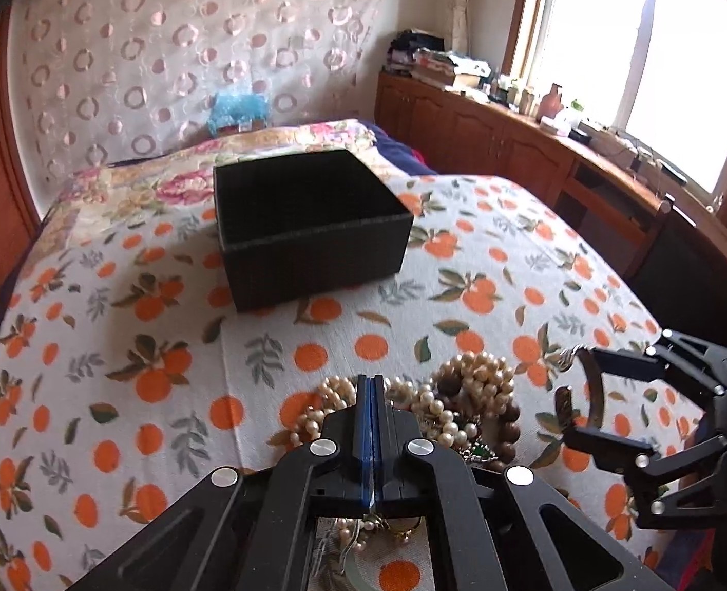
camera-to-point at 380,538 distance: 12.0 centimetres.
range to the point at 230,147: 108.9 centimetres.
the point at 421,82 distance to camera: 156.4 centimetres.
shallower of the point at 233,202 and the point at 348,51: The point at 233,202.
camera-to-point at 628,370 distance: 14.7 centimetres.
